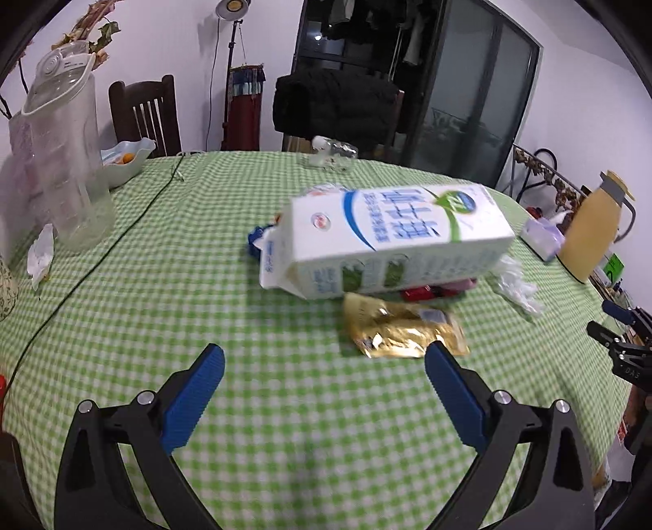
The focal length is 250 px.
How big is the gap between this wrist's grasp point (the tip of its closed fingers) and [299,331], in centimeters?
8.6

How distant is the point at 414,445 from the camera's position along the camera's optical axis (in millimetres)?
150

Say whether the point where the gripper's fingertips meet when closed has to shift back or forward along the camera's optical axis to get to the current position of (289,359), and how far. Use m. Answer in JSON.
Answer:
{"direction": "forward", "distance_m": 0.061}

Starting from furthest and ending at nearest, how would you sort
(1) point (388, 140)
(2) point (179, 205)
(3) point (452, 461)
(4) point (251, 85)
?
1. (4) point (251, 85)
2. (1) point (388, 140)
3. (2) point (179, 205)
4. (3) point (452, 461)

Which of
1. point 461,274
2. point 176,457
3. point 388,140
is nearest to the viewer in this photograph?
point 176,457

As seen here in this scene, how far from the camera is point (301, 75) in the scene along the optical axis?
2.417 ft

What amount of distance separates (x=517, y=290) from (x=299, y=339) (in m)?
0.308

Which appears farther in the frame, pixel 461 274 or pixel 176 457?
pixel 461 274

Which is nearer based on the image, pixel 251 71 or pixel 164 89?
pixel 164 89

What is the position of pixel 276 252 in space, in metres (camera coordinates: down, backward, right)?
(-0.020, -0.223, -0.043)

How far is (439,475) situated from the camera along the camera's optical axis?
130 millimetres

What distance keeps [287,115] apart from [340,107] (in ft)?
0.742

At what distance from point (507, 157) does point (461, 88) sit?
996mm

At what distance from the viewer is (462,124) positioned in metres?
1.732

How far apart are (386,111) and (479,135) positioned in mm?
1702

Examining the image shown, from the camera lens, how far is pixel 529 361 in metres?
0.214

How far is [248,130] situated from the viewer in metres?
1.293

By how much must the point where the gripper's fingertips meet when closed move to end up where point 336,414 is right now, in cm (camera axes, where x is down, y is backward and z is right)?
(6.8, -3.4, 1.0)

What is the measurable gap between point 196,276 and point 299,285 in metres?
0.114

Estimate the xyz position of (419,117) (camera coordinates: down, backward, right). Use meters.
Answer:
(-1.308, -1.665, 0.795)

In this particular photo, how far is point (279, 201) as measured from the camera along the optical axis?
0.365 metres

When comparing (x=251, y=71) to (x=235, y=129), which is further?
(x=235, y=129)

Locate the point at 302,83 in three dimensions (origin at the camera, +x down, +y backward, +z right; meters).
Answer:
(-0.719, -0.738, -0.079)

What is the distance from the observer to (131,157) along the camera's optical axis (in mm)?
374

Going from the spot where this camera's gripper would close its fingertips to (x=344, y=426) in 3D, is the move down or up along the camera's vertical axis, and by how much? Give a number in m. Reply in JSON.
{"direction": "down", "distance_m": 0.075}

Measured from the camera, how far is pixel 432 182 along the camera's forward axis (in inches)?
22.31

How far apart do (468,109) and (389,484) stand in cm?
254.7
